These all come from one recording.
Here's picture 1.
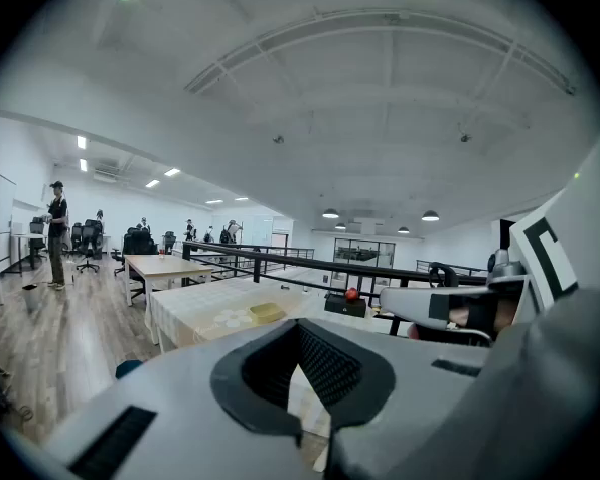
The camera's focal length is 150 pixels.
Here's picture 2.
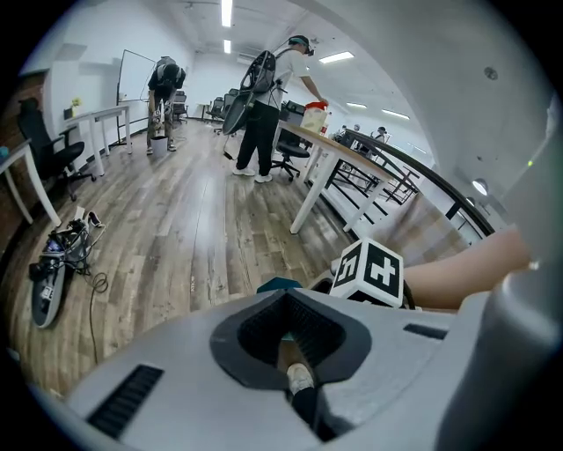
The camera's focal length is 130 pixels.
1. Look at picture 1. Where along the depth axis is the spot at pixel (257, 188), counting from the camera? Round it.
About 352 centimeters.
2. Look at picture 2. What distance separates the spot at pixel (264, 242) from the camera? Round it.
Approximately 96 centimeters.
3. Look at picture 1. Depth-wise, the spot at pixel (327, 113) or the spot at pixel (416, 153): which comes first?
The spot at pixel (327, 113) is closest.
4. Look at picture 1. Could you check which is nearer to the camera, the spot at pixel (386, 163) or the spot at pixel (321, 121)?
The spot at pixel (321, 121) is the nearer one.
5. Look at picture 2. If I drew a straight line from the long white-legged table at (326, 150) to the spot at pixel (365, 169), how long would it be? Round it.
Around 33 centimeters, point to point.
